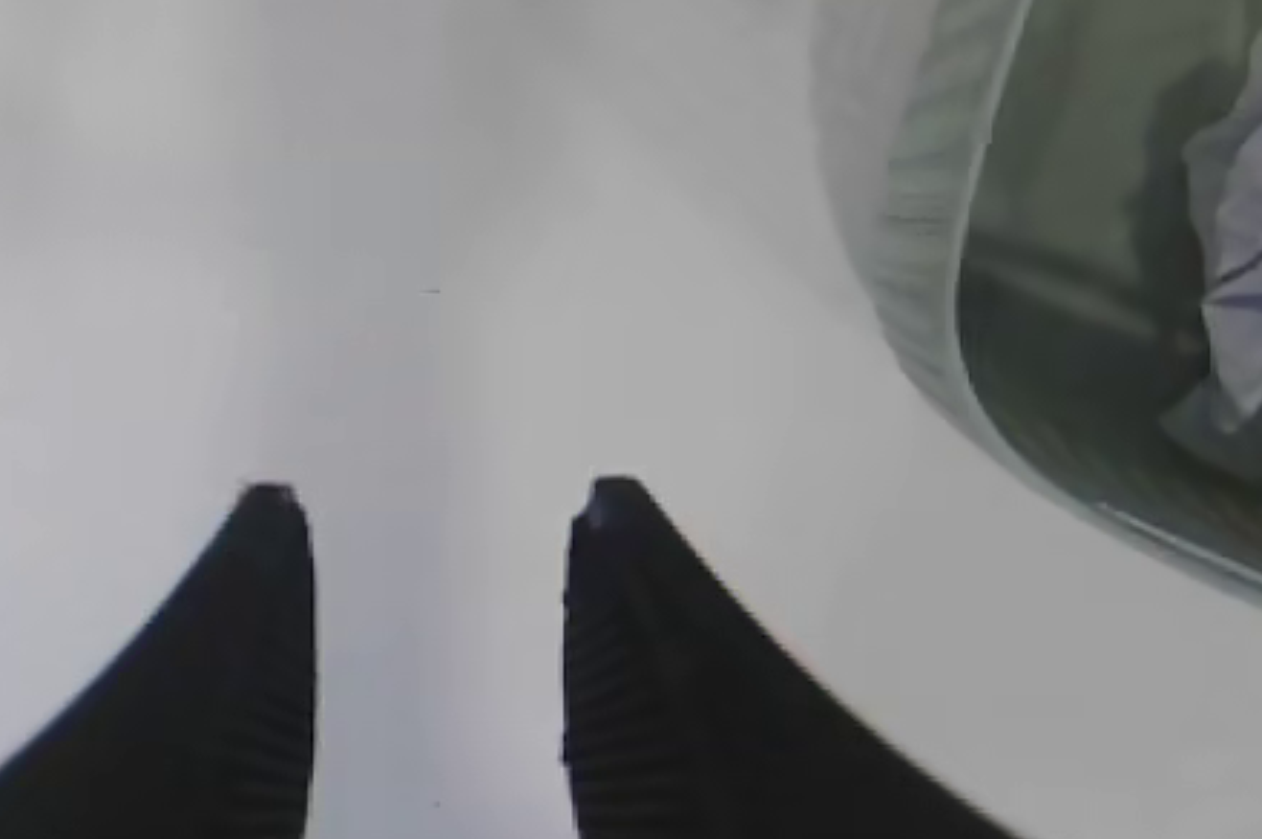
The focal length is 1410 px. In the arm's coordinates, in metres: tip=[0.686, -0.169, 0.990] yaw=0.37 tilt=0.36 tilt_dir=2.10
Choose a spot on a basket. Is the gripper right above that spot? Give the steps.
Basket: pixel (955, 168)
Where the gripper would land: (466, 276)
Error right in the picture ≈ 0.079 m
Error up in the picture ≈ 0.027 m
Picture right, in the arm's axes = (cos(yaw), sin(yaw)) = (cos(0.37), sin(0.37)) = (0.932, 0.362)
Picture up, in the arm's axes = (-sin(yaw), cos(yaw)) = (-0.362, 0.932)
Move = error right × picture right + error up × picture up = 0.079 × (0.932, 0.362) + 0.027 × (-0.362, 0.932) = (0.064, 0.054) m
New position = tip + move = (0.686, -0.169) + (0.064, 0.054) = (0.750, -0.115) m
Distance to move = √(0.064² + 0.054²) = 0.084 m
Lined up (within 0.02 m)? 0.084 ≥ 0.02, so no
